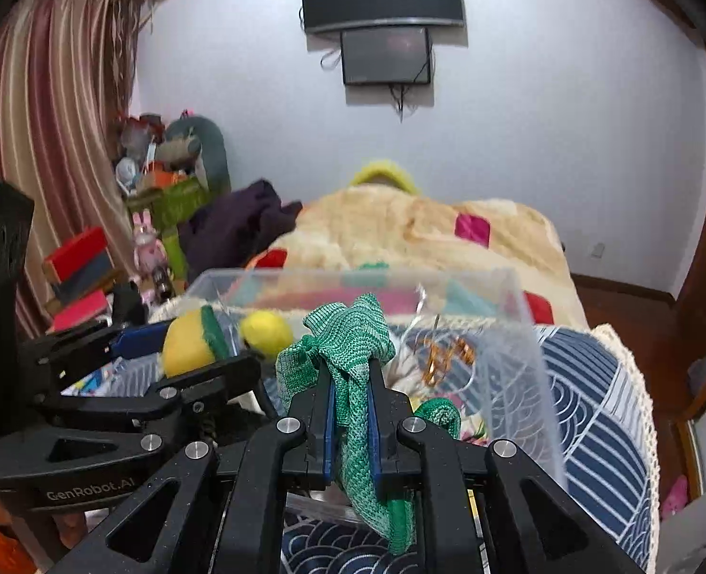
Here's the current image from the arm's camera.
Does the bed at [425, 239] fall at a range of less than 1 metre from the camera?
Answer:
Yes
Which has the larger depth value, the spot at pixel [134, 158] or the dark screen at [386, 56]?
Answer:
spot at pixel [134, 158]
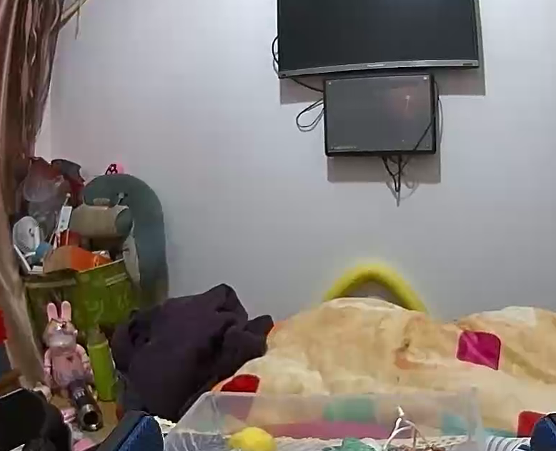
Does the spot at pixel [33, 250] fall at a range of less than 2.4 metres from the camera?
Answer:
Yes
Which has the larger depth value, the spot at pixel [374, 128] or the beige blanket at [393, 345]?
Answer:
spot at pixel [374, 128]
